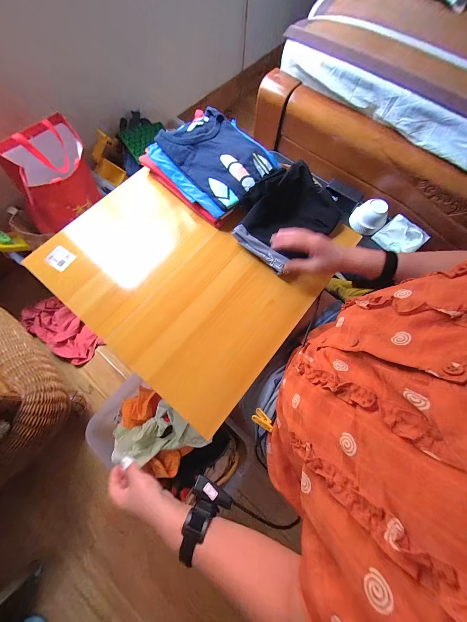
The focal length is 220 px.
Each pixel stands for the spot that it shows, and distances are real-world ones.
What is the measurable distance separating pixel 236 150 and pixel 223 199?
0.500ft

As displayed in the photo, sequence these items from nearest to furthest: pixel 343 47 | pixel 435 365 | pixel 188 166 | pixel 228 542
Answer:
pixel 435 365 → pixel 228 542 → pixel 188 166 → pixel 343 47

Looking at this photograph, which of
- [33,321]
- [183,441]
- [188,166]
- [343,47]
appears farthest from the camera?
[33,321]

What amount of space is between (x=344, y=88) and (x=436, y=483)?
1.051m

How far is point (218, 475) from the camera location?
596 millimetres

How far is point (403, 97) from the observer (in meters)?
0.640

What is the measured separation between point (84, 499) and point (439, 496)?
109.4cm

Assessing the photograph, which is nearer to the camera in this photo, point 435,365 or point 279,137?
point 435,365

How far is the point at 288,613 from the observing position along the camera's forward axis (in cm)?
24.3

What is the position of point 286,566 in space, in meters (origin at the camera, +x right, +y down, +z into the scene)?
(0.070, 0.334, 0.284)

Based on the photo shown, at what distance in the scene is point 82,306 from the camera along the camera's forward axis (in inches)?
19.01

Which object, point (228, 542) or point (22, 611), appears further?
point (22, 611)

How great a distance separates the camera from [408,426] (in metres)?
0.163

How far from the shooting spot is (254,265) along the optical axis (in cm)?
51.5

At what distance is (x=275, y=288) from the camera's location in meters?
0.506

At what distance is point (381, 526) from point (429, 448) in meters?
0.062

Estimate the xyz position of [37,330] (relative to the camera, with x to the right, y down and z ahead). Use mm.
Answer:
(-853, 87, 946)

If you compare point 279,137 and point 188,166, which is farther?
point 279,137

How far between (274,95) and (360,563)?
1195mm

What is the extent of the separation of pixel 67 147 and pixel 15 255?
17.04 inches

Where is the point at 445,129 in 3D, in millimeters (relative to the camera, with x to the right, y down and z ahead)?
(623, -534, 641)

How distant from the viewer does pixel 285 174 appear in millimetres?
516

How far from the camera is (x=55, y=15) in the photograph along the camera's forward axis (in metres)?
0.689
